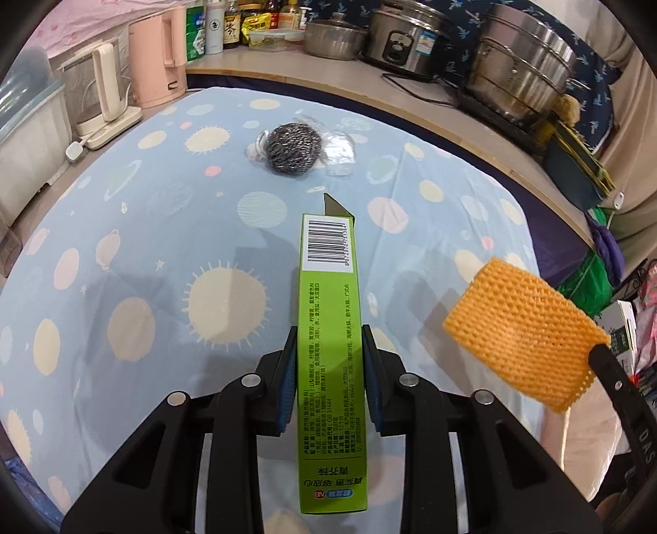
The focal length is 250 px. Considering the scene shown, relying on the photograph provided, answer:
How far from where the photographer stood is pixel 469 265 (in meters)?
0.242

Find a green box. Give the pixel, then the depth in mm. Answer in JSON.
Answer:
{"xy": [331, 329], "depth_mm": 105}

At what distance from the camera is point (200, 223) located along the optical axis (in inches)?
8.11

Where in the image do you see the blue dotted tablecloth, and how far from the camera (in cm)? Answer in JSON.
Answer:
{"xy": [123, 230], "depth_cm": 18.5}

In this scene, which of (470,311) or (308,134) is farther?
(308,134)

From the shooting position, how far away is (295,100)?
0.375 metres

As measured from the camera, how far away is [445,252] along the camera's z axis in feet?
0.797

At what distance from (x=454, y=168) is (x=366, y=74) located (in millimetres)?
362

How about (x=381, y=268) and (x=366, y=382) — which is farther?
(x=381, y=268)

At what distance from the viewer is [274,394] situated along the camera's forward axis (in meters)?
0.073

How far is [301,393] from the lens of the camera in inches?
3.56

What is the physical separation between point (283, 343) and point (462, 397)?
0.125 metres

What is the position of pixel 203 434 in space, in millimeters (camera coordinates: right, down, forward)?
(-42, 57, 64)

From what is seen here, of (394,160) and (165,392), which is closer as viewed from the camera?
(165,392)

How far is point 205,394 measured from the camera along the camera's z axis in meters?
0.138

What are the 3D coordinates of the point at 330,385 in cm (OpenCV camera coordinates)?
(0.0, 4.8, 9.4)

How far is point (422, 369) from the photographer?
0.175m

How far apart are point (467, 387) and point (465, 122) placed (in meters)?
0.521

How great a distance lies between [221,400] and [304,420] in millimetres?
36
